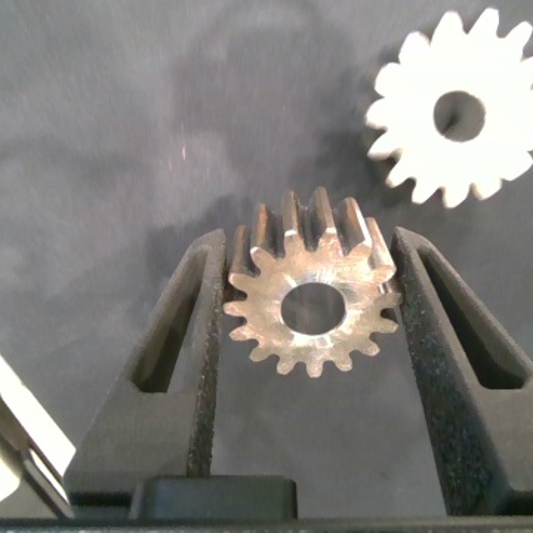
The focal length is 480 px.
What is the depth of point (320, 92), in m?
0.159
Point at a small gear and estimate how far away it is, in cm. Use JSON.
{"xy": [461, 65], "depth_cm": 12.6}
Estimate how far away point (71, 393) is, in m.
0.209
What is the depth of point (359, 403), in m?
0.201
